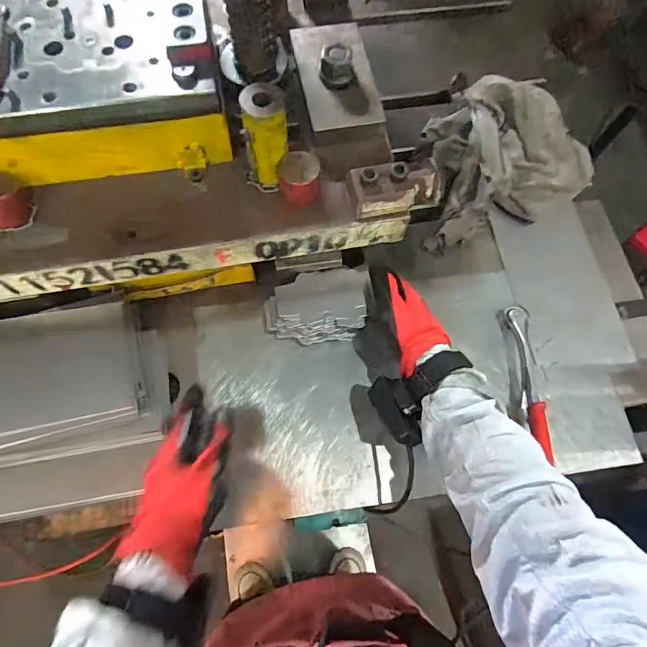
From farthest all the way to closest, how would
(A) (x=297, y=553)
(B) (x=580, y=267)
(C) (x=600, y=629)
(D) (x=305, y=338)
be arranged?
(A) (x=297, y=553), (B) (x=580, y=267), (D) (x=305, y=338), (C) (x=600, y=629)

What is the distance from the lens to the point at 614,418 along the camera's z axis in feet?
1.740

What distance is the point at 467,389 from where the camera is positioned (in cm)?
39.6

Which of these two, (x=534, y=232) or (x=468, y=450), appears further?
(x=534, y=232)

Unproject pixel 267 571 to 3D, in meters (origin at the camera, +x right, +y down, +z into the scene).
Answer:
(-0.152, 0.669, 1.189)

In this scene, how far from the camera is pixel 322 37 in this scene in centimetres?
52.4

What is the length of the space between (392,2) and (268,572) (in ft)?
4.346

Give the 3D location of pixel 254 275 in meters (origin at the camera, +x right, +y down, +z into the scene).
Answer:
(-0.087, -0.060, 0.552)

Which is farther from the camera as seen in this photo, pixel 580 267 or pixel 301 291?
pixel 580 267

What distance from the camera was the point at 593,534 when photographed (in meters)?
0.294

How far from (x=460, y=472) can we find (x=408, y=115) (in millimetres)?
571

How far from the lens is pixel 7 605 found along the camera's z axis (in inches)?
52.86

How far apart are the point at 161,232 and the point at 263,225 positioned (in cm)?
10.7

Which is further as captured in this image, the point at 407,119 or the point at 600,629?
the point at 407,119

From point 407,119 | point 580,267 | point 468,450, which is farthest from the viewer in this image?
point 407,119

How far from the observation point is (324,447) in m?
0.504

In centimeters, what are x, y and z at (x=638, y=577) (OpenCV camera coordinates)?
(19.6, 15.8, 27.4)

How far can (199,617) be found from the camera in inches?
14.01

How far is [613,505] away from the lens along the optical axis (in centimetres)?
162.1

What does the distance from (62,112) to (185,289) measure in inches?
8.36

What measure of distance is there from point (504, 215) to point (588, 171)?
5.42 inches

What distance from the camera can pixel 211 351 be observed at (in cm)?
54.2

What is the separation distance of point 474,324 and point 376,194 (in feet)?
0.770
